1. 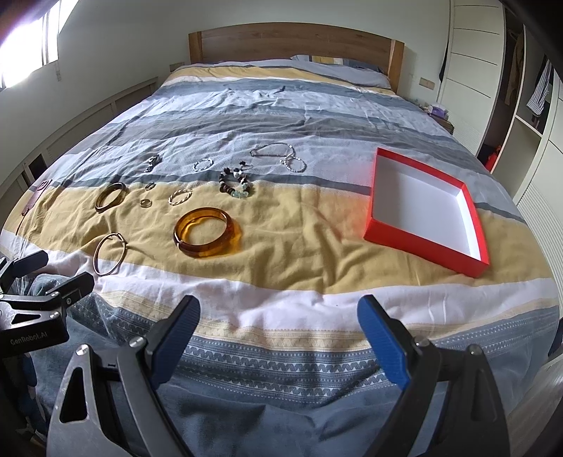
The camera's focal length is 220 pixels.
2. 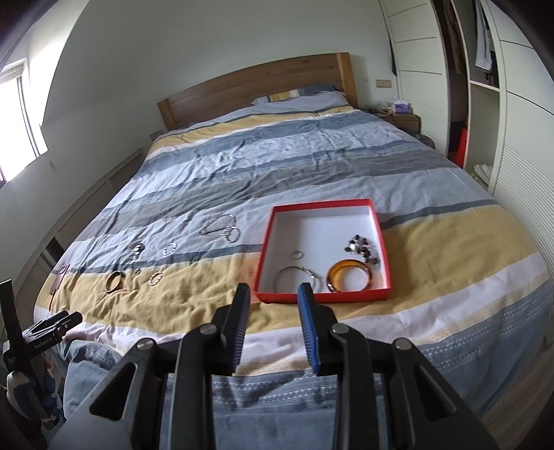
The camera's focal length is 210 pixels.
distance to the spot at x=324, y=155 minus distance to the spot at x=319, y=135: -200 mm.
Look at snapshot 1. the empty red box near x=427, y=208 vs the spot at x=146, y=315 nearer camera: The spot at x=146, y=315.
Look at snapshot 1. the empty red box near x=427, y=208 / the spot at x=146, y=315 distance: 432 mm.
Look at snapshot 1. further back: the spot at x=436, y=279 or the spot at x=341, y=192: The spot at x=341, y=192.
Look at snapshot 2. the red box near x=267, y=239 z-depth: 397 mm.
